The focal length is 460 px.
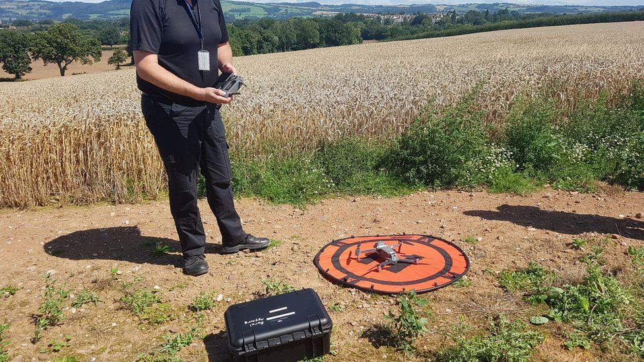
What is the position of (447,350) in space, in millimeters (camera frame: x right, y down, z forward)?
(796, 1074, 2916)

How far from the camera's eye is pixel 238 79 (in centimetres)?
368

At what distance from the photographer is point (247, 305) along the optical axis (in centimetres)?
306

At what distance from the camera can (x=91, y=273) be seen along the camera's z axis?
13.3ft

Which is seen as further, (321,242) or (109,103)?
(109,103)

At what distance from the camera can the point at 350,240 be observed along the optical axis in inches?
183

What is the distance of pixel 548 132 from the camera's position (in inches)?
294

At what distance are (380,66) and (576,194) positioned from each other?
13488mm

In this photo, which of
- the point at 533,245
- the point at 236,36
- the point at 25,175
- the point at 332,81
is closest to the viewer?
the point at 533,245

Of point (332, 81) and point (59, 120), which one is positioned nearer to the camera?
point (59, 120)

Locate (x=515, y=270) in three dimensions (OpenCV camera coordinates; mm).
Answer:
(1694, 779, 4027)

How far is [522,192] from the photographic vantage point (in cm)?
638

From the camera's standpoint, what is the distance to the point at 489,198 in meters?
6.21

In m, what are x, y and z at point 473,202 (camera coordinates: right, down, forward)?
(1.99, 0.28, 6.04)

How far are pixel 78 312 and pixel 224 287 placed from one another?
1.09 metres

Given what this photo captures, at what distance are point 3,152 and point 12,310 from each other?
328 cm

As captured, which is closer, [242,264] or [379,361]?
[379,361]

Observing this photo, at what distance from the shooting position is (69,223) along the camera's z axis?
5.35 m

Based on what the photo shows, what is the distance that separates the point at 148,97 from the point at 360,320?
93.1 inches

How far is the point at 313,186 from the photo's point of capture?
6355 millimetres

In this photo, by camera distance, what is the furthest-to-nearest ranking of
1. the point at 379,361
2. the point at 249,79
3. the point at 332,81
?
the point at 249,79, the point at 332,81, the point at 379,361

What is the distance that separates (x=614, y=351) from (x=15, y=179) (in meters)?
6.63

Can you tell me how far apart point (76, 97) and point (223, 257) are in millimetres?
13532
